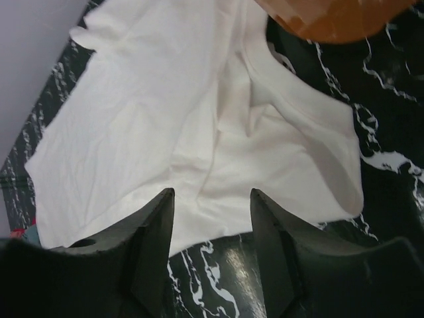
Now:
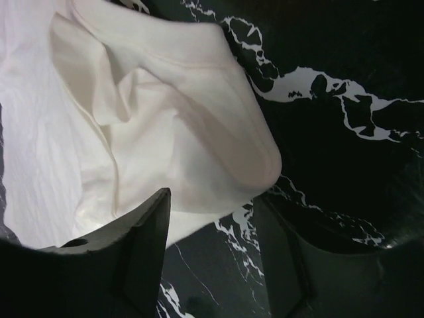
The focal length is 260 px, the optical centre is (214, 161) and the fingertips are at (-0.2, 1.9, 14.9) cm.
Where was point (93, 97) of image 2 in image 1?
[224, 109]
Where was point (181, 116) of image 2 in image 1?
[309, 153]
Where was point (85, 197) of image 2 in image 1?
[173, 175]
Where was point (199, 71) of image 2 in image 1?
[325, 127]
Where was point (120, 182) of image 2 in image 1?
[211, 174]
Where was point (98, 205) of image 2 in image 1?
[183, 186]
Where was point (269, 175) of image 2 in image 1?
[353, 209]
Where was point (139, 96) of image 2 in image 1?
[262, 122]
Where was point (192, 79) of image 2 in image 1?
[316, 130]
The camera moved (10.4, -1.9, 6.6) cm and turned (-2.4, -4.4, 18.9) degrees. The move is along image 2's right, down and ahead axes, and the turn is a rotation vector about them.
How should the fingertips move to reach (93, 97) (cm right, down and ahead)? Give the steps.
In image 1: (224, 109)
Lens distortion: small
Corrected for the turn = (224, 109) rotated by (2.4, 4.4, -18.9) degrees = (224, 94)
Parallax in x = 224 − 93 = 131 px
Pixels from centre = 224 − 214 = 10 px
Depth = (focal length × move right − pixels from centre × move ahead) ÷ parallax = (260 × 10.4 − 10 × 6.6) ÷ 131 = (2704 − 66) ÷ 131 = 2638 ÷ 131 = 20.1 cm
Right of the camera ≈ -9.5 cm
Down from the camera ≈ -5.1 cm
From the fingertips = (right, down, depth) − fingertips = (-9.5, -5.1, 20.1) − (-0.2, 1.9, 14.9) = (-9.3, -7.0, 5.2) cm
Between the fingers? no
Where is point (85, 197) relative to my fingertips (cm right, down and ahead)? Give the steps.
In image 1: (173, 175)
Lens distortion: small
Corrected for the turn = (173, 175) rotated by (2.4, 4.4, -18.9) degrees = (198, 173)
Parallax in x = 198 − 85 = 113 px
Pixels from centre = 198 − 214 = -16 px
Depth = (focal length × move right − pixels from centre × move ahead) ÷ parallax = (260 × 10.4 − (-16) × 6.6) ÷ 113 = (2704 − (-105.6)) ÷ 113 = 2809.6 ÷ 113 = 24.9 cm
Right of the camera ≈ -12.5 cm
Down from the camera ≈ 3.4 cm
From the fingertips = (right, down, depth) − fingertips = (-12.5, 3.4, 24.9) − (-0.2, 1.9, 14.9) = (-12.3, 1.5, 10.0) cm
Between the fingers? no
